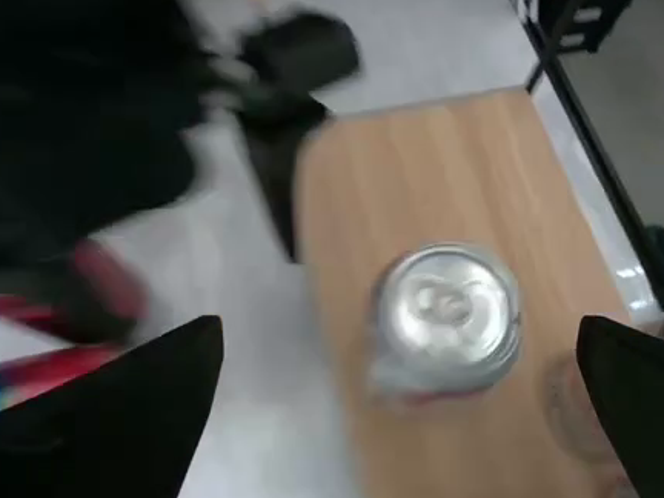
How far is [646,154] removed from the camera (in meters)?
1.321

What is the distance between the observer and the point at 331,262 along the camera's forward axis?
1.070 feet

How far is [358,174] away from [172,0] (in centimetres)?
23.5

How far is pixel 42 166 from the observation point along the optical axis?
0.353 ft

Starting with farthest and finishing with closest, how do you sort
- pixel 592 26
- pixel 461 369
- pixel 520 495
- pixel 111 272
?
pixel 592 26 > pixel 111 272 > pixel 520 495 > pixel 461 369

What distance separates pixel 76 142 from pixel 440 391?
0.474ft

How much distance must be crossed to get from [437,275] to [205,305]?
214 mm

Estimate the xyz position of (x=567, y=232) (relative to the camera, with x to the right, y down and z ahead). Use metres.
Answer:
(0.161, -0.011, 0.333)

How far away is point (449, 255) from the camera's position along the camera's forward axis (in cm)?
19.5

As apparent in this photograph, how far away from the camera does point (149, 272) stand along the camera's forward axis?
0.366 metres

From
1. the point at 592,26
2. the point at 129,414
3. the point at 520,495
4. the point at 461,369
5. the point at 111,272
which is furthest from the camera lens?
the point at 592,26

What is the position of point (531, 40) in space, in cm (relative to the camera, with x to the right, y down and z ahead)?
(18.6, -19.4, 45.5)

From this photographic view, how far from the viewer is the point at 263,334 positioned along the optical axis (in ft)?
1.153

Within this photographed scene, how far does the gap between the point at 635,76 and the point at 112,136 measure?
1688mm

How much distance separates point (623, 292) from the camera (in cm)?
36.3

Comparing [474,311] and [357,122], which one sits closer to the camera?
[474,311]

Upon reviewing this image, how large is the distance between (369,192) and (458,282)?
163mm

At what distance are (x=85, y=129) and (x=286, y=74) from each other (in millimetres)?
79

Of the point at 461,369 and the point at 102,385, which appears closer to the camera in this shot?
the point at 102,385

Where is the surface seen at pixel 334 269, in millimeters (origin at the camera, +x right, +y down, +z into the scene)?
(2, 14, 325)

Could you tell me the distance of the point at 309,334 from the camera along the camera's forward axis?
0.352 m

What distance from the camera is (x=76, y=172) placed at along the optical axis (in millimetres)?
110

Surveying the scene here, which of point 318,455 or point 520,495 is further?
point 318,455
